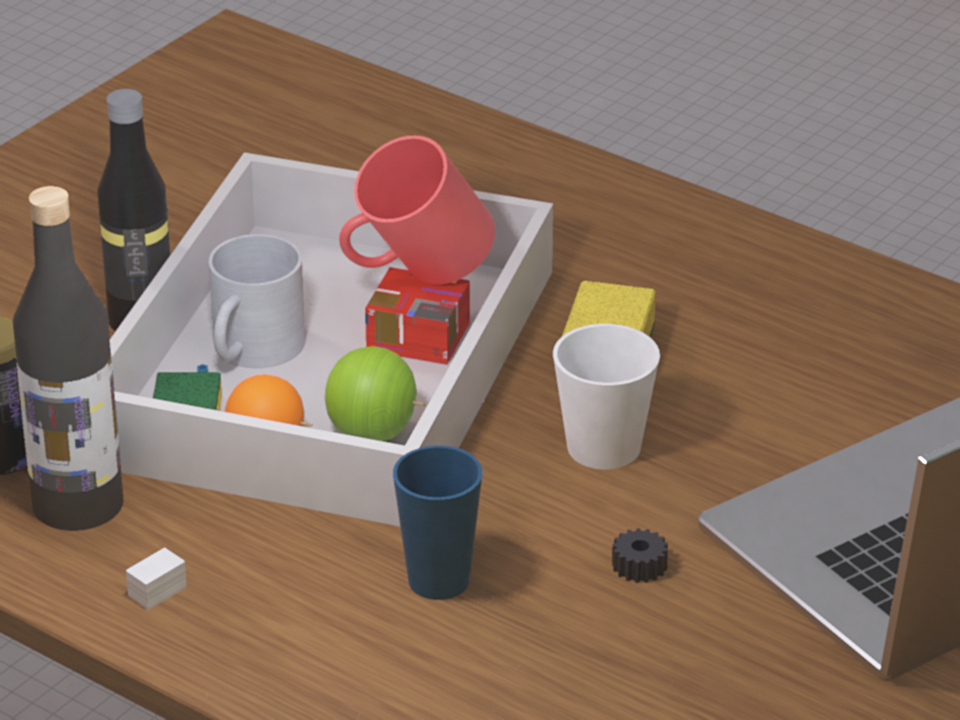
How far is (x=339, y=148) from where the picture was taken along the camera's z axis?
3079 mm

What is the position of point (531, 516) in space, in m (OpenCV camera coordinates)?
(0.043, 0.130, 2.601)

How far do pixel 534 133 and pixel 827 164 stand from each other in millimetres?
1424

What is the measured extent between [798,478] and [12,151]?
90.6 cm

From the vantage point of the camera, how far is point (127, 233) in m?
2.75

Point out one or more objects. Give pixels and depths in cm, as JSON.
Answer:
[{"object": "cup", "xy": [438, 517], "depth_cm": 245.3}, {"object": "box", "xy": [417, 316], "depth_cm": 275.2}]

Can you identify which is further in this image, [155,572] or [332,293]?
[332,293]

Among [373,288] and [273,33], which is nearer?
[373,288]

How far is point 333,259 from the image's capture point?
2.91 m

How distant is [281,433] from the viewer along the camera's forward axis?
2.57 m

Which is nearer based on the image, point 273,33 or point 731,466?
point 731,466

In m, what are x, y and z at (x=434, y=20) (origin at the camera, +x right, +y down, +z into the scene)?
(-0.070, -0.519, 4.799)

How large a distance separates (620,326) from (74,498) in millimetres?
480

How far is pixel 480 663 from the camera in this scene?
244.9cm

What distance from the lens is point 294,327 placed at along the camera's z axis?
276.5 cm

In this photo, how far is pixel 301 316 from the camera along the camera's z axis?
2.77 metres

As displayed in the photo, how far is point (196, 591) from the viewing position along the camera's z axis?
252.2cm

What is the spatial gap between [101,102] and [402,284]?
0.51m
